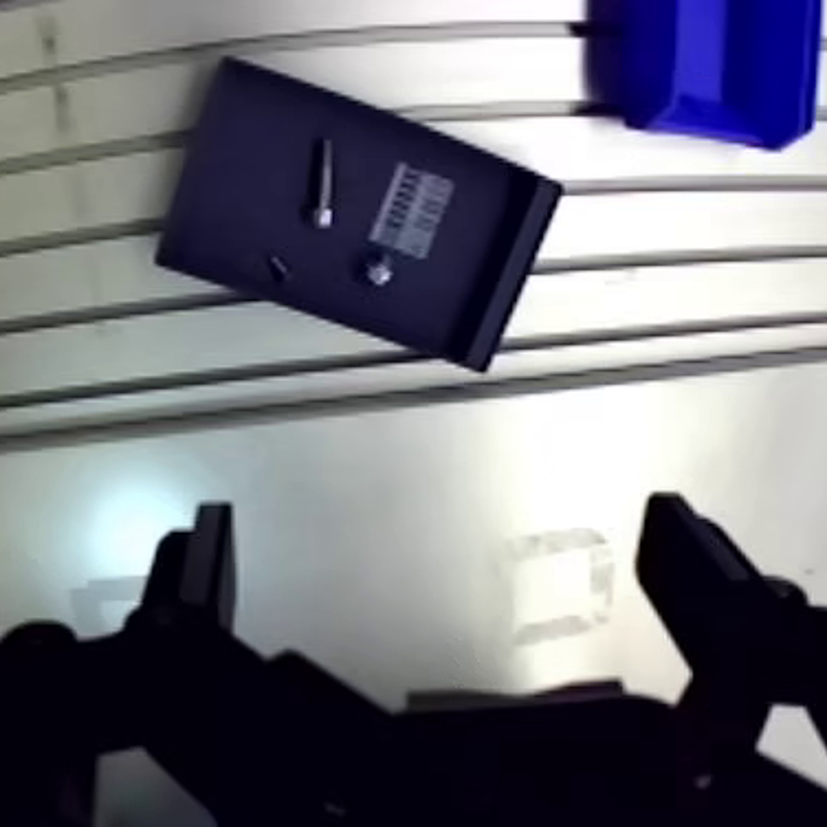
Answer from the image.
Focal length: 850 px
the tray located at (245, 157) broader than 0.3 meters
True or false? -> false
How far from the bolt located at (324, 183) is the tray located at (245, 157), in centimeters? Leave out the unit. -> 4.9
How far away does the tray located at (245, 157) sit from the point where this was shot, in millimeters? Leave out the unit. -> 472
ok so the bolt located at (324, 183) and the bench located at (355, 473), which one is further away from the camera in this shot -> bench
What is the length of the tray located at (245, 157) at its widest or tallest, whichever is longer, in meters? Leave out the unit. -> 0.212
